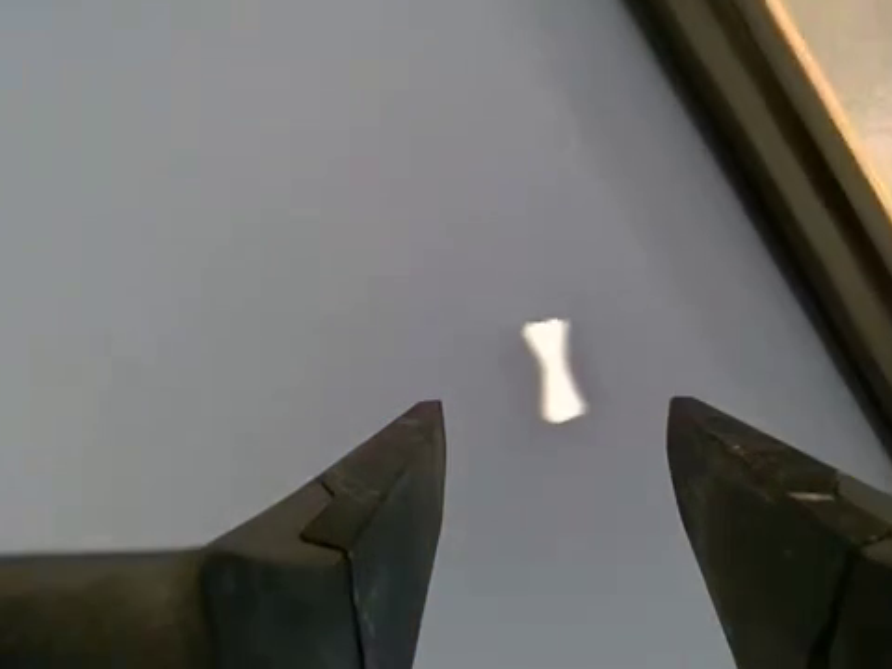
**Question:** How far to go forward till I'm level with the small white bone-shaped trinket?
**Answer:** Approximately 4.5 cm

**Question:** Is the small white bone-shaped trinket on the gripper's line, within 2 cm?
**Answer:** Yes

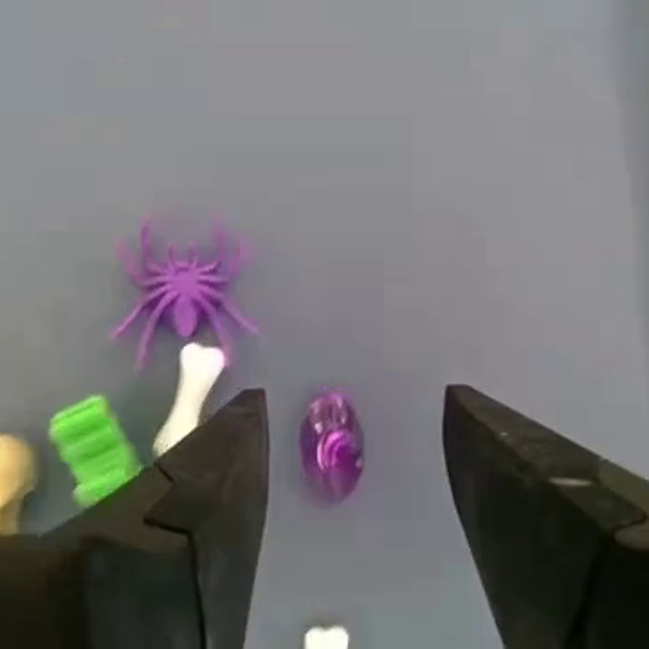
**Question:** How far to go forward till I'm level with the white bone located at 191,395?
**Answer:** Approximately 1.4 cm

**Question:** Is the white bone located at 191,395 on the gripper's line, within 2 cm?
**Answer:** No

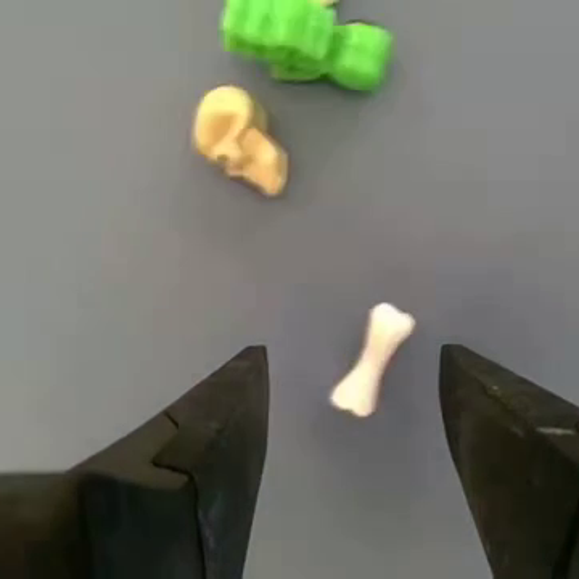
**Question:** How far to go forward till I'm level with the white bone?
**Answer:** Approximately 0.7 cm

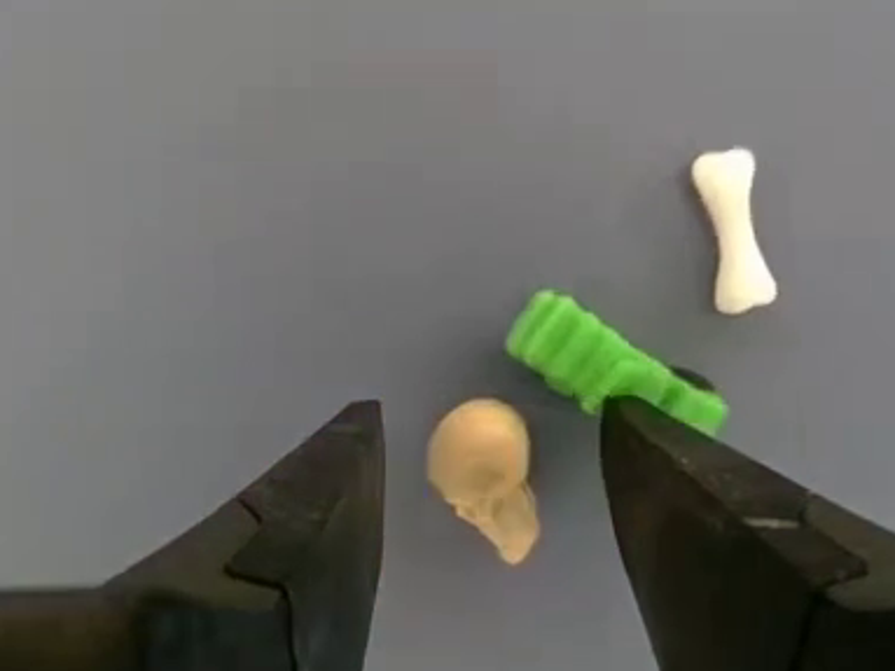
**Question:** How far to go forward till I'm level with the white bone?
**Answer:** Approximately 2.1 cm

